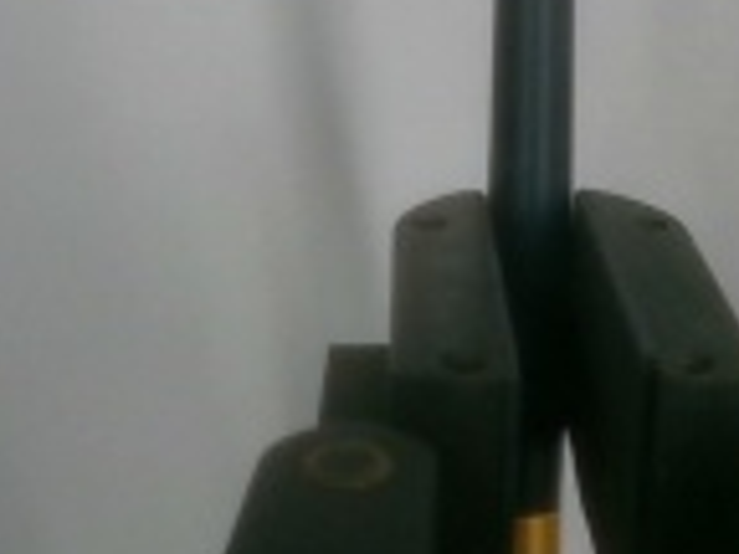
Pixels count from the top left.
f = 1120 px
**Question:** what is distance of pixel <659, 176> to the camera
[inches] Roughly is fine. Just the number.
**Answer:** 6

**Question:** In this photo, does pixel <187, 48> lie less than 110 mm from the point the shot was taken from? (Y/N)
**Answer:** N

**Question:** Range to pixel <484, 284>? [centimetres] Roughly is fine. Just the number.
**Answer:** 8

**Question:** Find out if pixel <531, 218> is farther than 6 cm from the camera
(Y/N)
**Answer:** Y

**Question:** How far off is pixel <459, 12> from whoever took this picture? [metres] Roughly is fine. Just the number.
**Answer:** 0.16

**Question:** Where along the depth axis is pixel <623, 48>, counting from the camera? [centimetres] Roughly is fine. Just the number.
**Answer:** 16

